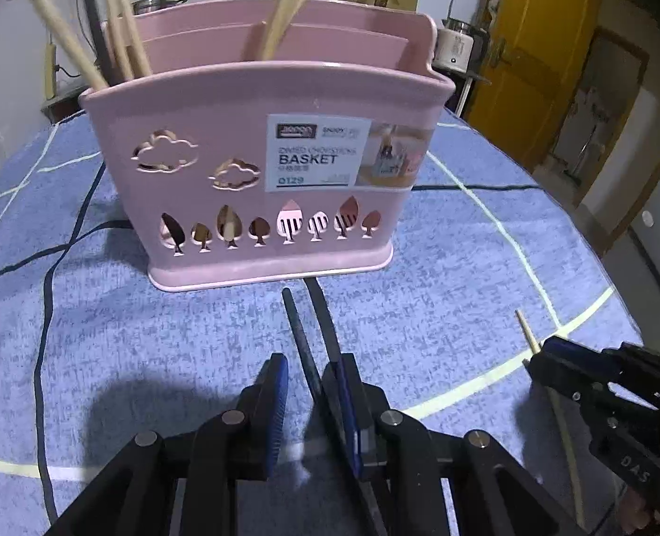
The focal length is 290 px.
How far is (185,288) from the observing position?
13.7 cm

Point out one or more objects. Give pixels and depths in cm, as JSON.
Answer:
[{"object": "pink basket", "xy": [266, 169], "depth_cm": 10.5}, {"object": "black chopstick", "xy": [302, 338], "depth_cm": 13.2}]

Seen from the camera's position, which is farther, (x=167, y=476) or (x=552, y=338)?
(x=552, y=338)

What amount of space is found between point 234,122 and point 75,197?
20.7cm

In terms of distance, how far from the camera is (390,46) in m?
0.109

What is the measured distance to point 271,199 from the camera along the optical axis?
4.64 inches

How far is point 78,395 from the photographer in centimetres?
8.9

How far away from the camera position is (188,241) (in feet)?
0.407

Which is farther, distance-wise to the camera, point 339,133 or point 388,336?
point 388,336

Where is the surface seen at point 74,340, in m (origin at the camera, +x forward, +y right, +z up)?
(0.104, -0.135, -0.036)

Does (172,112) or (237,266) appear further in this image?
(237,266)

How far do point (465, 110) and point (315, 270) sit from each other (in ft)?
4.640

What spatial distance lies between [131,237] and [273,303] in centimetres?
10.6

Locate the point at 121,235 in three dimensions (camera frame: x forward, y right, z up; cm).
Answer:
(15.2, -13.5, 2.4)

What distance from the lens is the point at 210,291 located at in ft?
0.458

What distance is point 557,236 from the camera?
0.756 ft

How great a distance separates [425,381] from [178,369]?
11.6cm

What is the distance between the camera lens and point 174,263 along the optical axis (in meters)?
0.132
